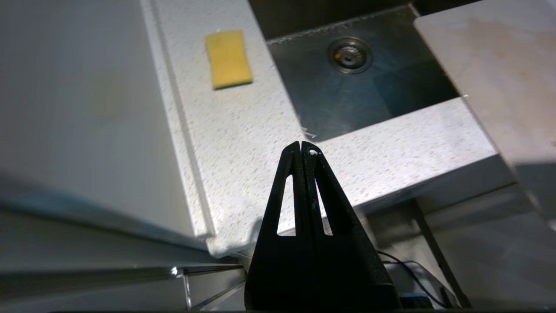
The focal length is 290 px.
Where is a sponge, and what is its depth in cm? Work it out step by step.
Position in the image: (229, 58)
Opposite edges: (210, 62), (245, 55)
Apparent size = sqrt((245 - 210)^2 + (62 - 55)^2) = 36 px
Real size ≈ 5.5 cm
Depth = focal length * real size / apparent size = 290 * 5.5 / 36 = 44.3 cm
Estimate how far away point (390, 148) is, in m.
0.402
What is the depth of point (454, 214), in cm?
95.9
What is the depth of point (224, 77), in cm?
42.2
